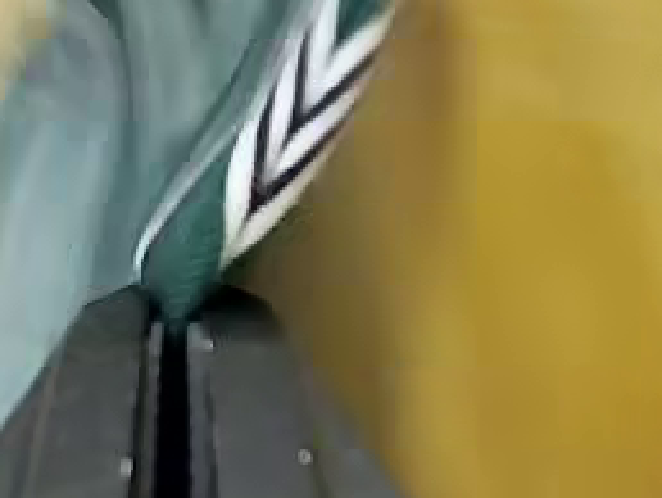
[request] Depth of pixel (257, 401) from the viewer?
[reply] It's about 0.069 metres away.
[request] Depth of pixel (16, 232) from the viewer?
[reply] It's about 0.218 metres away.
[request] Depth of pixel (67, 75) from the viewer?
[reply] It's about 0.199 metres away.
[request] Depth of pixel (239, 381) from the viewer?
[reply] It's about 0.071 metres away.
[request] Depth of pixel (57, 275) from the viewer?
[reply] It's about 0.184 metres away.
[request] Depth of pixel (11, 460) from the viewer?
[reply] It's about 0.061 metres away.
